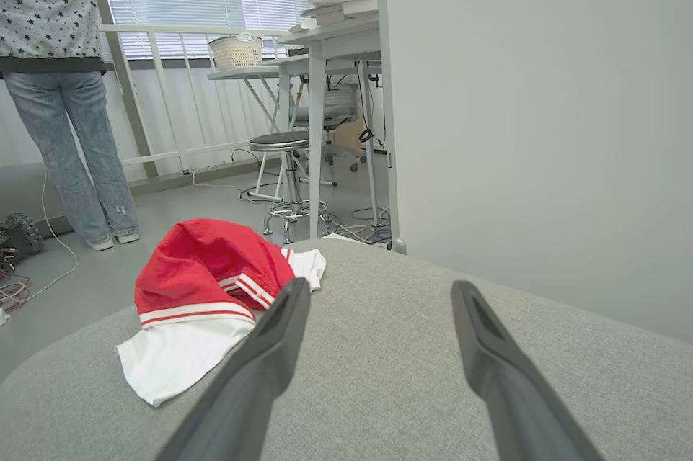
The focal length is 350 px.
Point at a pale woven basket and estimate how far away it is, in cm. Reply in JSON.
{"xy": [235, 50], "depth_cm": 188.0}
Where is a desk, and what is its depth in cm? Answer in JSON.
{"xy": [315, 56], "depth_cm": 109.1}
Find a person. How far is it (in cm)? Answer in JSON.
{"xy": [69, 106], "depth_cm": 153.7}
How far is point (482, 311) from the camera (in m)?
0.09
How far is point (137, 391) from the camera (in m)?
0.32
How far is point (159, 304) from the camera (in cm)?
39.7
